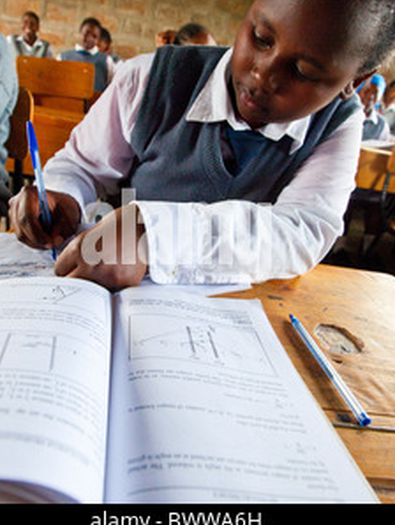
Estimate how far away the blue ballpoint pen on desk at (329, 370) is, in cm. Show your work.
Opposite edges: (289, 315), (367, 426)
Real size ≈ 15.0 cm
Size in the image = sqrt((367 - 289)^2 + (426 - 315)^2) = 136 px
Focal length ≈ 350 px
Distance from the camera = focal length * real size / size in the image = 350 * 15.0 / 136 = 38.6 cm
